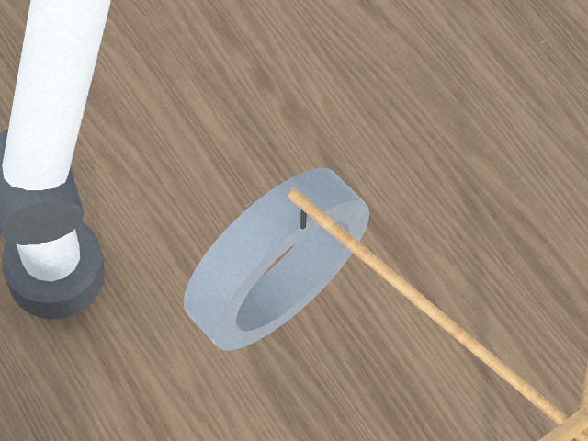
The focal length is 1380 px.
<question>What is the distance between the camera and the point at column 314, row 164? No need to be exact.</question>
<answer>About 1.03 m</answer>
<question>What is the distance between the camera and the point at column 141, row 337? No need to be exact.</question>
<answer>About 0.96 m</answer>
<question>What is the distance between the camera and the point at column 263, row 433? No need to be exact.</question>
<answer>About 0.93 m</answer>
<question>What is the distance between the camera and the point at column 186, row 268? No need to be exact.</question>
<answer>About 0.99 m</answer>
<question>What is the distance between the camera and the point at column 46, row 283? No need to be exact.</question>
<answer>About 0.94 m</answer>
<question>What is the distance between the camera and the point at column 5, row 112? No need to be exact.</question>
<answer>About 1.04 m</answer>
